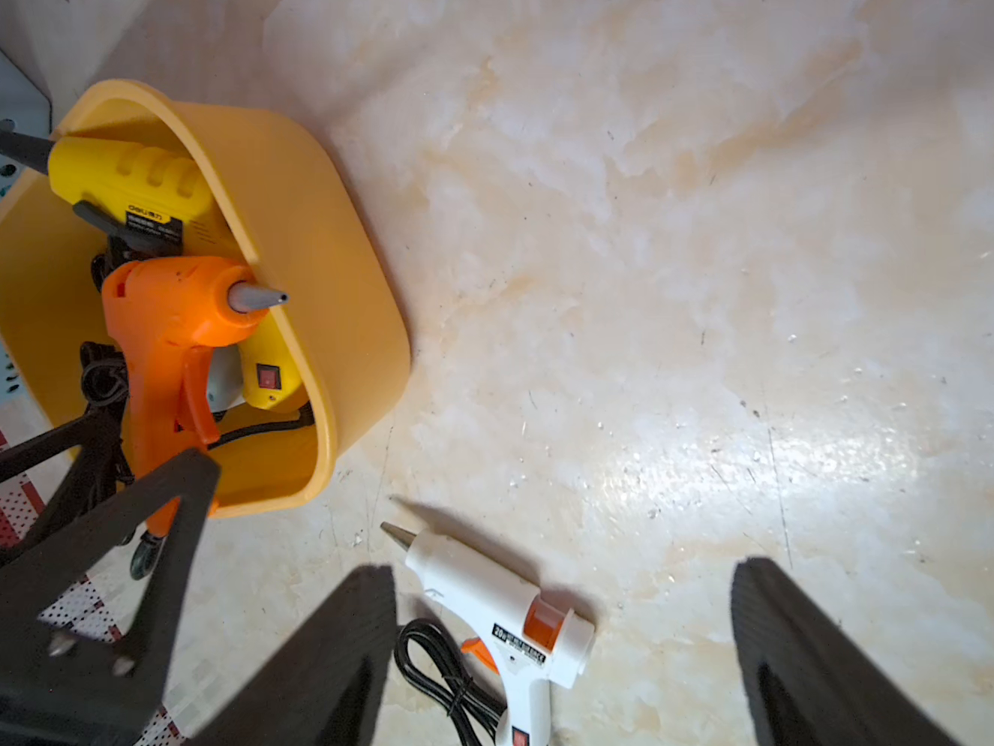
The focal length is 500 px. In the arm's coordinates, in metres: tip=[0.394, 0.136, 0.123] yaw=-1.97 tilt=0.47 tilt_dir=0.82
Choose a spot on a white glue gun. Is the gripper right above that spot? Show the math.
White glue gun: pixel (534, 643)
Spot straight below the gripper: (685, 372)
Gap right in the image: about -0.058 m
Gap up in the image: about -0.141 m
Image right, in the arm's axes = (cos(yaw), sin(yaw)) = (cos(-1.97), sin(-1.97)) = (-0.389, -0.921)
Image up, in the arm's axes = (-sin(yaw), cos(yaw)) = (0.921, -0.389)
Move = gap right * image right + gap up * image up = -0.058 * (-0.389, -0.921) + (-0.141) * (0.921, -0.389) = (-0.107, 0.108) m
Target = tip + move = (0.394, 0.136) + (-0.107, 0.108) = (0.287, 0.244) m
Distance to move = sqrt((-0.107)^2 + 0.108^2) = 0.152 m
Lined up (within 0.02 m)? 0.152 >= 0.02, so no
